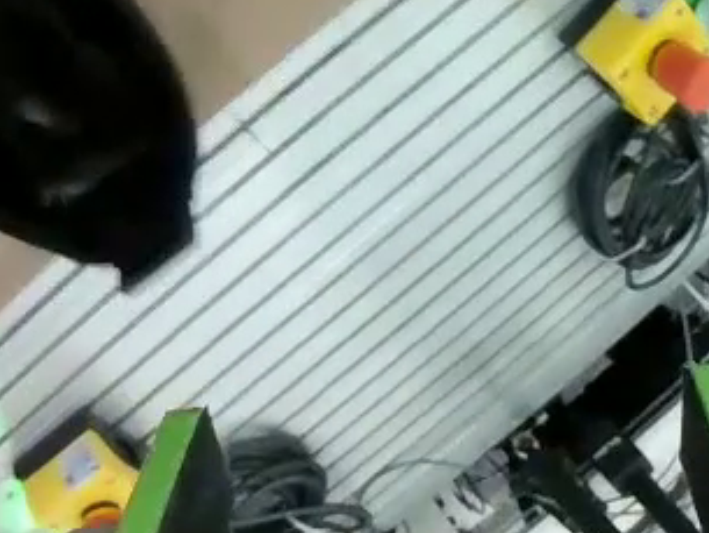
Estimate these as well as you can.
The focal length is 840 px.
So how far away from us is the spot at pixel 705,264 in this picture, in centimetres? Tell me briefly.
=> It's roughly 85.4 centimetres from the lens.
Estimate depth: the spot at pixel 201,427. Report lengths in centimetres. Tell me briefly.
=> About 14.2 centimetres from the camera.
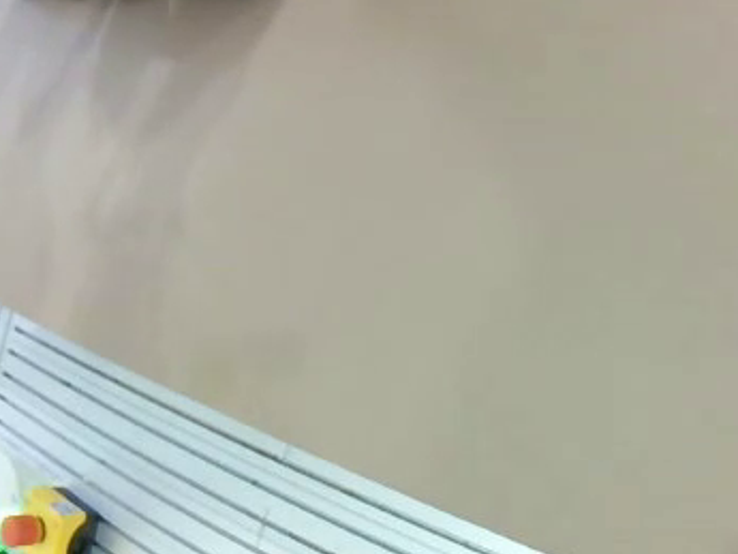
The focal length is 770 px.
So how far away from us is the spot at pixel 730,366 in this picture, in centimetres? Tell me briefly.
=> It's roughly 41.6 centimetres from the lens.
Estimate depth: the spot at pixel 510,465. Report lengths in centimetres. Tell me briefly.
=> About 46.9 centimetres from the camera.
